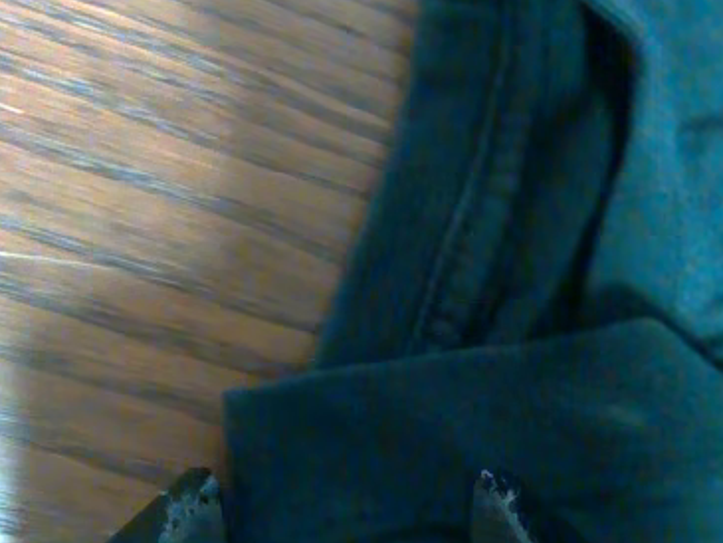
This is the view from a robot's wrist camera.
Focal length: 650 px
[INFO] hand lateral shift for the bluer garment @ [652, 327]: 49 mm to the right.
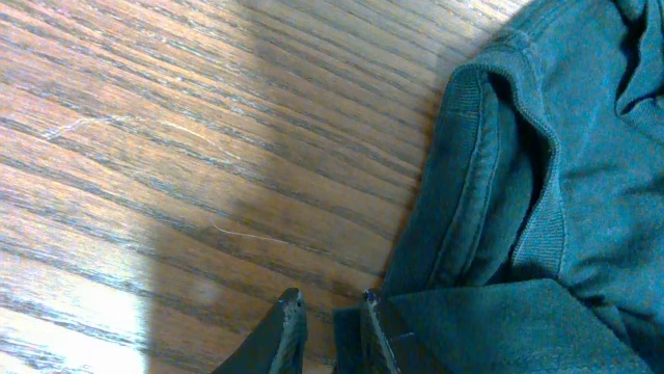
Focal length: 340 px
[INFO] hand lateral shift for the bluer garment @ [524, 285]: 60 mm to the right.
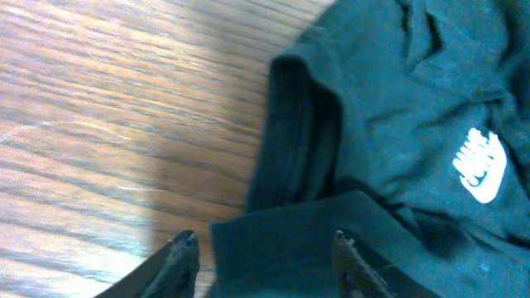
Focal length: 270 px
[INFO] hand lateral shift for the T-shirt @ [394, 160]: 64 mm to the right.
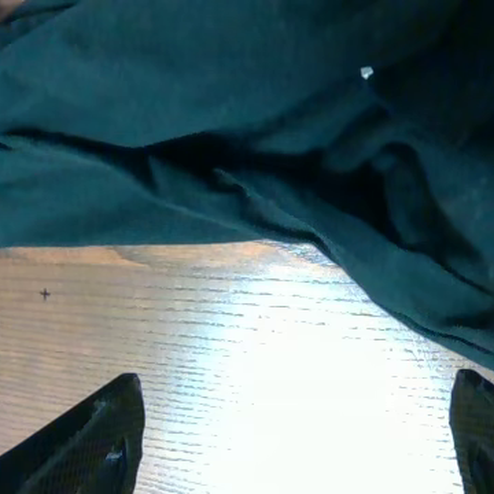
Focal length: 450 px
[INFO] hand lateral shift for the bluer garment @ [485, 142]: 68 mm to the right.
